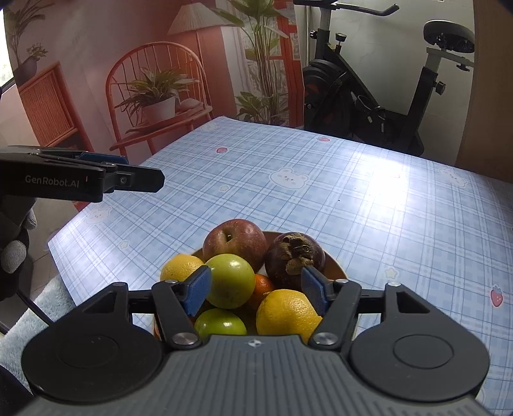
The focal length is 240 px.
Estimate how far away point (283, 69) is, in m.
0.99
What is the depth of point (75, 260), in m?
0.32
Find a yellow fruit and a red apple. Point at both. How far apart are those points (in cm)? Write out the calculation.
Yellow fruit: pixel (285, 312), depth ≈ 16.9 cm
Red apple: pixel (239, 237), depth ≈ 22.8 cm
Gap in the image plane ≈ 6.4 cm
Depth gap = 22.8 - 16.9 = 5.9 cm
Total distance = sqrt(gap in the image plane^2 + depth gap^2) = sqrt(6.4^2 + 5.9^2) = 8.7 cm
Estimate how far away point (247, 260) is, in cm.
22.4
